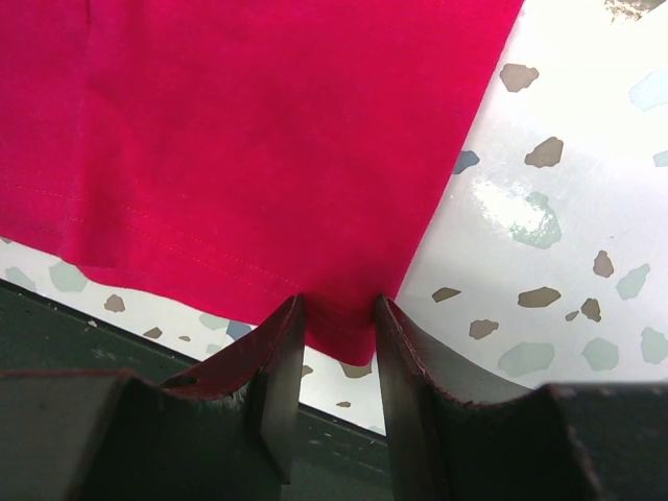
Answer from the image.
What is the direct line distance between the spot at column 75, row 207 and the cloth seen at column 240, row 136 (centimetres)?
roughly 6.0cm
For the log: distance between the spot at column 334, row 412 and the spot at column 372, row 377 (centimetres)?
roughly 2.8cm
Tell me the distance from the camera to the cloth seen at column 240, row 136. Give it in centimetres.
roughly 13.1cm
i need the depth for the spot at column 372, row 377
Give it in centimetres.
roughly 17.3cm
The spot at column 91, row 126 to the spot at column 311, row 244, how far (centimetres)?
roughly 8.0cm
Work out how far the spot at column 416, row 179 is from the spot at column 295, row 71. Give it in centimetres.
roughly 4.8cm
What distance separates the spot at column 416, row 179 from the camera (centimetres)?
roughly 12.8cm
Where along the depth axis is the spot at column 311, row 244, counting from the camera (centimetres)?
roughly 14.4cm
